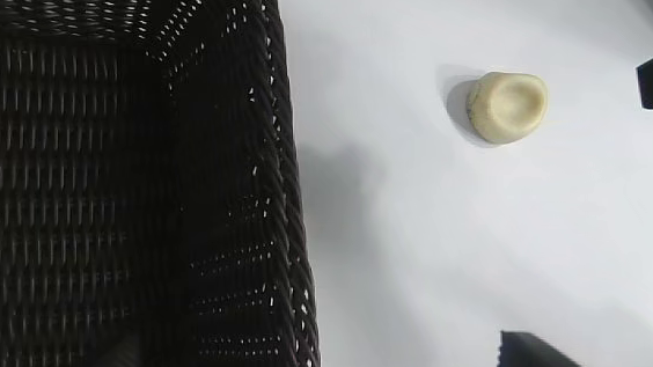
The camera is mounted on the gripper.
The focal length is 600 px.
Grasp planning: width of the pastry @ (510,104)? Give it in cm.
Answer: about 6.5 centimeters
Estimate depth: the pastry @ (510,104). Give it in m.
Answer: about 0.499 meters
